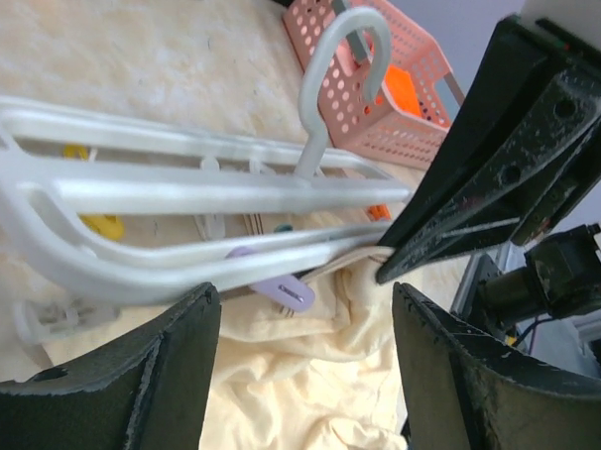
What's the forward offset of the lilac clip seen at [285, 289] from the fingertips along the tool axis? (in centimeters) About 2.9 cm.
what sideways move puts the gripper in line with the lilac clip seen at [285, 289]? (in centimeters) 1.0 cm to the left.
